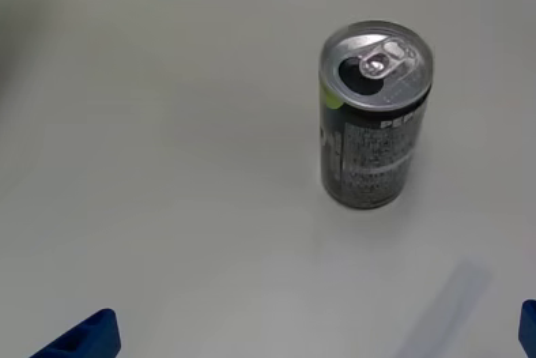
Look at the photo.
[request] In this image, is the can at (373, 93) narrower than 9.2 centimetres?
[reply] Yes
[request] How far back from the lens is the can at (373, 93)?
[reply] Approx. 23.4 centimetres
